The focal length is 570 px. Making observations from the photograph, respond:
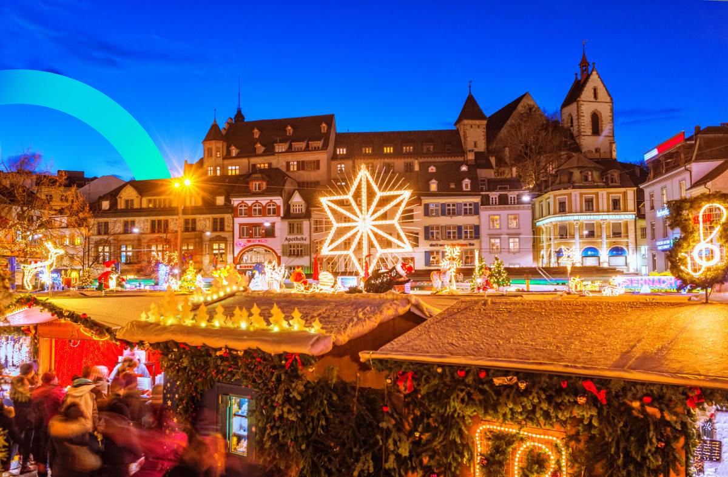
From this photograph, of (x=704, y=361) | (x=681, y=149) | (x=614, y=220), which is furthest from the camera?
(x=614, y=220)

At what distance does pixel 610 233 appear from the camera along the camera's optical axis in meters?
50.4

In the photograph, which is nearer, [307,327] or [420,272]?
[307,327]

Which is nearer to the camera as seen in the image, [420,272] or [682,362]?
[682,362]

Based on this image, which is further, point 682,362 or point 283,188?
point 283,188

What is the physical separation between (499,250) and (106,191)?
4306 centimetres

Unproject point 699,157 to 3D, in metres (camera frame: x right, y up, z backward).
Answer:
(21.94, 5.27, -36.94)

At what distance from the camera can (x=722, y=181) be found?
34969mm

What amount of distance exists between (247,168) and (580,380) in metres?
62.6

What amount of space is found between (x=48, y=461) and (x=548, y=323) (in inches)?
305

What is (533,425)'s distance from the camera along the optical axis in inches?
213

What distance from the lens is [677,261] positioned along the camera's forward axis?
23.9 ft

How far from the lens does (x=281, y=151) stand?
64125 millimetres

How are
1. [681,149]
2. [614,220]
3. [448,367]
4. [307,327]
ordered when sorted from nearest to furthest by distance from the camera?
[448,367] → [307,327] → [681,149] → [614,220]

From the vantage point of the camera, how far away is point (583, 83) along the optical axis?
79.2m

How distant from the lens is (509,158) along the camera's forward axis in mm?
69938

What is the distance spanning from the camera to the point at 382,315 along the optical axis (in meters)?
7.39

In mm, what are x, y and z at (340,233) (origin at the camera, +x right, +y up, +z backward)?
(-1864, 436, -45125)

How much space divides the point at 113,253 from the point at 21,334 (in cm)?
4206

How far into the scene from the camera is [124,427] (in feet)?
26.7

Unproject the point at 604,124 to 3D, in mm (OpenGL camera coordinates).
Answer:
(33323, 15800, -78312)

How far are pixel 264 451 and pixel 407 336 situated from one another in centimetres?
228

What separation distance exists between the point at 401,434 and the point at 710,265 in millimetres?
4262
